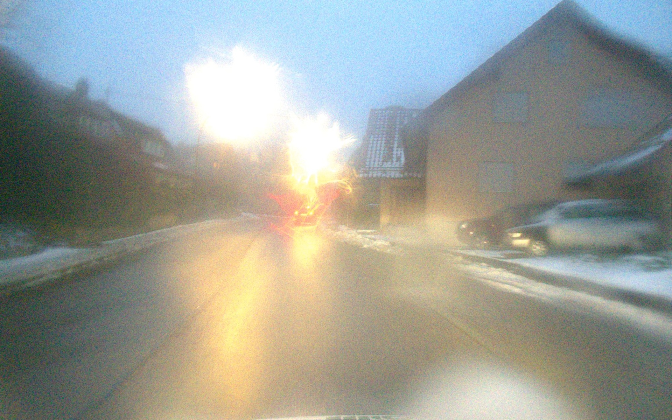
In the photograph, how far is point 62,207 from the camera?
55.9 feet

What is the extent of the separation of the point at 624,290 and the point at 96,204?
15.7 meters

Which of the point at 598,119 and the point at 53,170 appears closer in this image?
the point at 53,170

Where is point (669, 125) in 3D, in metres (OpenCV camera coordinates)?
(11.44, -2.69, 19.72)

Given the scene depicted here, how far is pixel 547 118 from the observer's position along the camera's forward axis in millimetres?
22295

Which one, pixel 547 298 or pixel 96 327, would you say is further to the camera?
pixel 547 298

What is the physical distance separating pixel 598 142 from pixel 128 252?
17.9 m

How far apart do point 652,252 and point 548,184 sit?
291 inches

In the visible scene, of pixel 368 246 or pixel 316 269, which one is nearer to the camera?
pixel 316 269

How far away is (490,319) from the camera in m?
8.01

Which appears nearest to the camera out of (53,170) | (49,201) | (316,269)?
(316,269)

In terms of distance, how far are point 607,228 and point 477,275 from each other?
6042 mm

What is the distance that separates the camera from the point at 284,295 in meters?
10.2

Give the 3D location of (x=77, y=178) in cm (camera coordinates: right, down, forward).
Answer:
(-816, -82, 1748)

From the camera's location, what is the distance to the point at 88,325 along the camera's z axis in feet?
24.3

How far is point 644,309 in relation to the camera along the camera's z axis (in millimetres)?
8457

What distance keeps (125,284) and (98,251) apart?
5920mm

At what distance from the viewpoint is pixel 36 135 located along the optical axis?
49.5 feet

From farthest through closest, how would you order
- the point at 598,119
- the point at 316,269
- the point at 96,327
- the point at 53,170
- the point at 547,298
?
1. the point at 598,119
2. the point at 53,170
3. the point at 316,269
4. the point at 547,298
5. the point at 96,327

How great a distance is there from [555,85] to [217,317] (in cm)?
1922

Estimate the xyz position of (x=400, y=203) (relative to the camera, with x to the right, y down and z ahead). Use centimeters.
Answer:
(334, -15, 3210)

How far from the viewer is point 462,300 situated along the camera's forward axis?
31.5 ft

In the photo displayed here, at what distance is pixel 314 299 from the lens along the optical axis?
9591 mm
